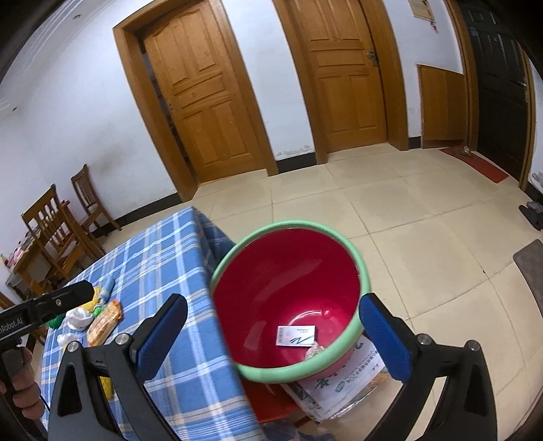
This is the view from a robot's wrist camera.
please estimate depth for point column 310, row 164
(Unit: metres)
1.763 m
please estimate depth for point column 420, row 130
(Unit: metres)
1.496 m
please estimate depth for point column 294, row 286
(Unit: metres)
0.442 m
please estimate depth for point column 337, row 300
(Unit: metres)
0.426 m
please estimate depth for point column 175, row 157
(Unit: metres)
1.770 m
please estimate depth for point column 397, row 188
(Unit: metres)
1.222 m
